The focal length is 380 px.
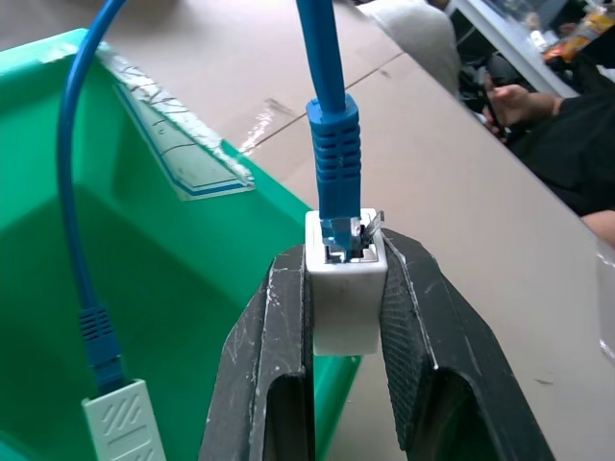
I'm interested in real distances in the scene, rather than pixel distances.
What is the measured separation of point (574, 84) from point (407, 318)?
1.330 metres

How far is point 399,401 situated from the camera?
2.79 inches

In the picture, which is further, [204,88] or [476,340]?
[204,88]

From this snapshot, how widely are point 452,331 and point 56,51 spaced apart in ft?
0.580

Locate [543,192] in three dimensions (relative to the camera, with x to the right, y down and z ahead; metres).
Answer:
(0.325, -0.054, 0.518)

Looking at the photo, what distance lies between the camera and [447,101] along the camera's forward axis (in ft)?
1.763

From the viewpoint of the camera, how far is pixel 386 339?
0.083 meters

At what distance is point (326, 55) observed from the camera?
6.9 cm

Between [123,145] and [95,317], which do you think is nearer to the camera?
[95,317]

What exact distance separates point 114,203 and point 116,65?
0.072 metres

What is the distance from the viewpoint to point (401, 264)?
0.077 m

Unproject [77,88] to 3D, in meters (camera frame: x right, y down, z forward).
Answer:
(-0.094, -0.058, 0.152)

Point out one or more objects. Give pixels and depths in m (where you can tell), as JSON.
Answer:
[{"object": "blue cable", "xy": [332, 144]}, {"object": "person", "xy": [547, 124], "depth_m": 0.890}, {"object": "white coupler", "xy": [344, 308], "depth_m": 0.088}]

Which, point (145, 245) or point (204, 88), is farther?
point (204, 88)

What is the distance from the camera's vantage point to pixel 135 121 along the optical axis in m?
0.172

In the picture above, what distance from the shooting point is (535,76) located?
1.041m

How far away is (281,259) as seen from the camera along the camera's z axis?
0.081 m

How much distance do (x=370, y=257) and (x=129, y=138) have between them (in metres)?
0.145
